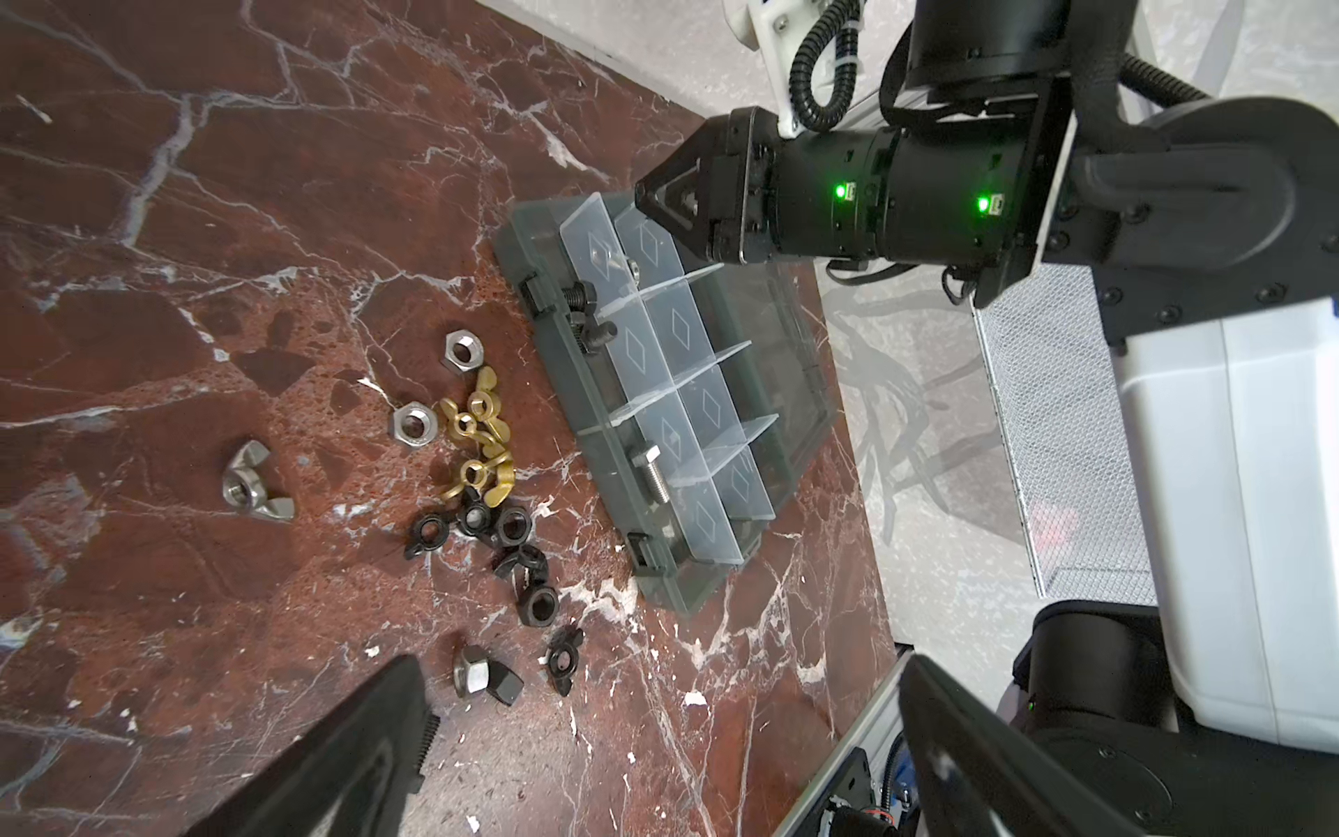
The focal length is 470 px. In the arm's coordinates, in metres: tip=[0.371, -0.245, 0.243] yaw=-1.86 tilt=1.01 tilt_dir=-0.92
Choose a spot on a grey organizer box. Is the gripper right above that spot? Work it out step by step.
Grey organizer box: at (572, 384)
Spot straight below the gripper: (367, 615)
Error right in the image ≈ 0.099 m
Error up in the image ≈ 0.139 m
Image right, in the arm's axes = (cos(yaw), sin(yaw)) = (cos(-1.86), sin(-1.86)) = (-0.285, -0.958)
Image up, in the arm's axes = (-sin(yaw), cos(yaw)) = (0.958, -0.285)
Move = error right × image right + error up × image up = 0.099 × (-0.285, -0.958) + 0.139 × (0.958, -0.285) = (0.105, -0.134) m
Goal = tip + move = (0.371, -0.245) + (0.105, -0.134) = (0.476, -0.379) m
Distance to move = √(0.105² + (-0.134)²) = 0.170 m
Lined up (within 0.02 m)? 0.170 ≥ 0.02, so no
